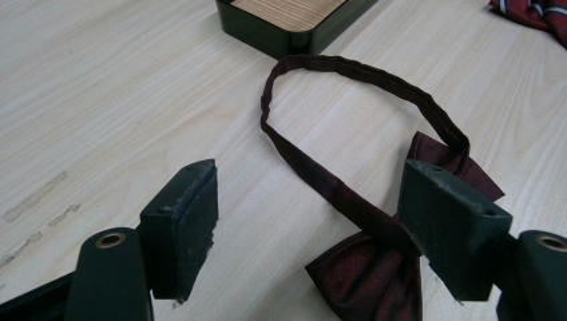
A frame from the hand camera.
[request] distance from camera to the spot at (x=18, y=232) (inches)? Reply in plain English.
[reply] From where the picture was taken, the spot at (x=18, y=232) is about 6.4 in away.
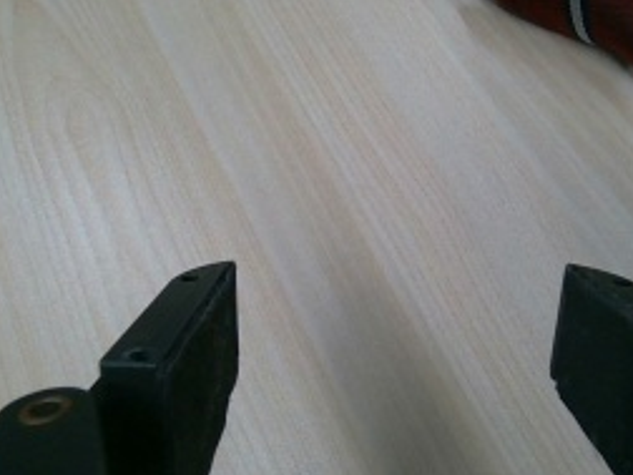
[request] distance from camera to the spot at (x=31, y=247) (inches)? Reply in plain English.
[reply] From where the picture was taken, the spot at (x=31, y=247) is about 6.9 in away.
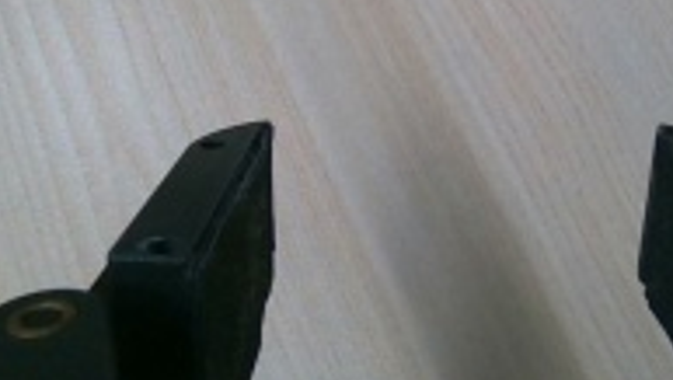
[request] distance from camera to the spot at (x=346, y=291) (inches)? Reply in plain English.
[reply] From where the picture was taken, the spot at (x=346, y=291) is about 6.1 in away.
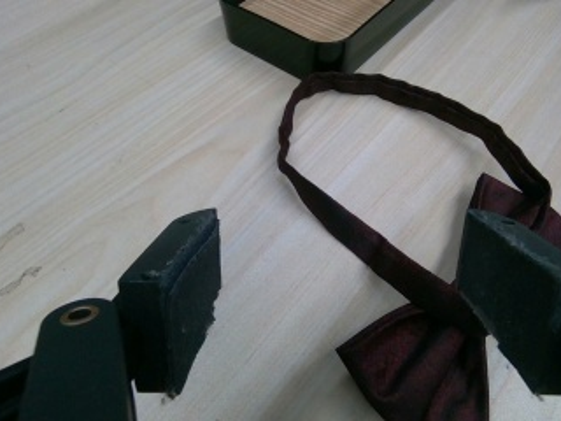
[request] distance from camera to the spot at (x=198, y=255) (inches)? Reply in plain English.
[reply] From where the picture was taken, the spot at (x=198, y=255) is about 3.2 in away.
